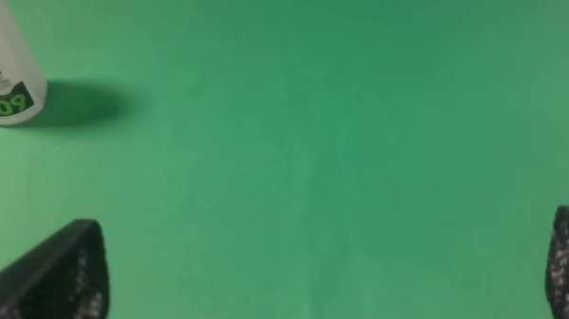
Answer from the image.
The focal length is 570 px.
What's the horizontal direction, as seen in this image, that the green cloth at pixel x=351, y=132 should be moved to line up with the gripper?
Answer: left
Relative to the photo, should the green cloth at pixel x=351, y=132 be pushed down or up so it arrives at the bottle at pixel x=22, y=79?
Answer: up
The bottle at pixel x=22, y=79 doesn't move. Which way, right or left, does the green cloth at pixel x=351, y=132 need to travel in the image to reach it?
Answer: left
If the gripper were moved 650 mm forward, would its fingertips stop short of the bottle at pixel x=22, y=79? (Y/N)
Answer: N
